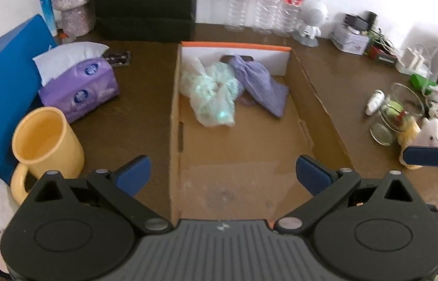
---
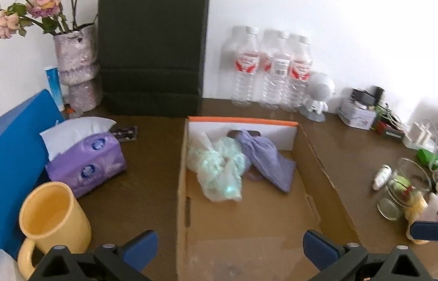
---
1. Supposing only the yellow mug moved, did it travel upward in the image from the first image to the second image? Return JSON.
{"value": "no"}
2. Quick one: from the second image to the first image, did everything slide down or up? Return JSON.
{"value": "up"}
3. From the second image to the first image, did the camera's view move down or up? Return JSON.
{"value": "down"}
